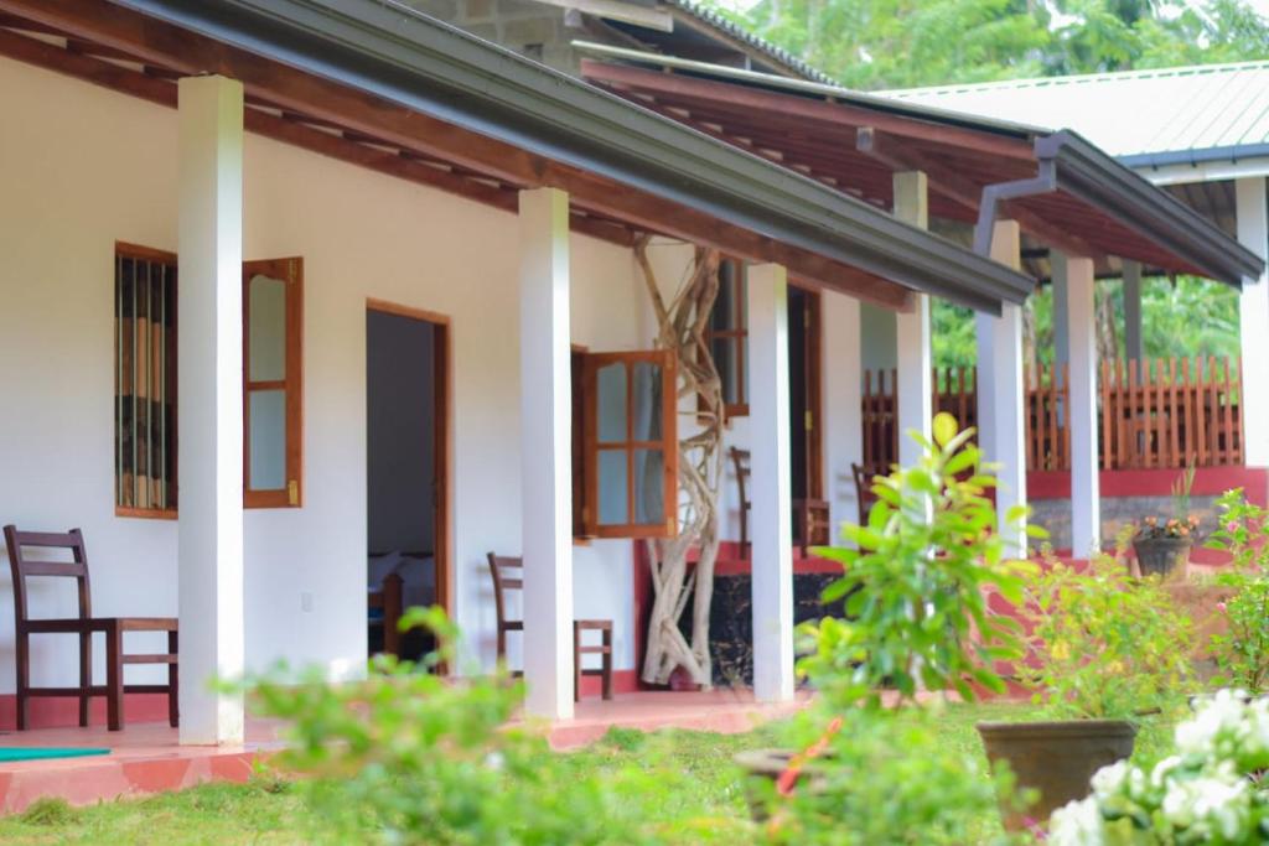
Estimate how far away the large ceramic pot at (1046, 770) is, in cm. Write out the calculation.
Edge pixels: (978, 734), (1136, 728)
Real size ≈ 34.2 cm
Apparent size = √((1136 - 978)² + (734 - 728)²) = 158 px
Focal length ≈ 2060 px
Distance = focal length · real size / apparent size = 2060 · 34.2 / 158 = 445.9 cm
